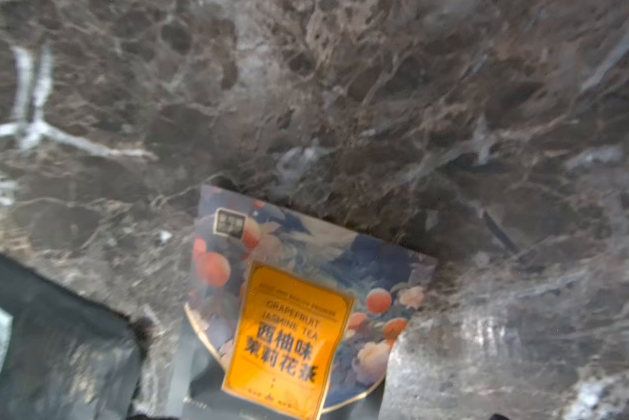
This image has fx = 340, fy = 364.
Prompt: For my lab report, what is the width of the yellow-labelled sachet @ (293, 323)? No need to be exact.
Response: Around 4 cm.

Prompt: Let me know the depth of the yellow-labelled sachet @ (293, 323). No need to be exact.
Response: Around 12 cm.

